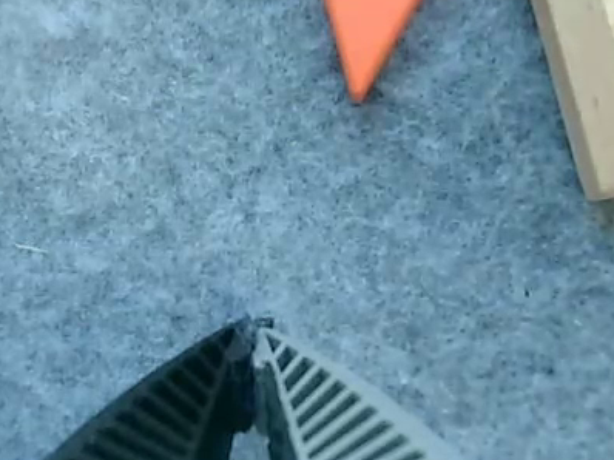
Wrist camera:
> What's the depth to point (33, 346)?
0.136m.
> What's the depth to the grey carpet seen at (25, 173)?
0.140m.
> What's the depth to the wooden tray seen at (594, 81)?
0.124m.
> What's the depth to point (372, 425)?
0.096m.
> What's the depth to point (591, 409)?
0.126m.
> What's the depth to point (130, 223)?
0.137m.
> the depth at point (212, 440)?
0.104m.
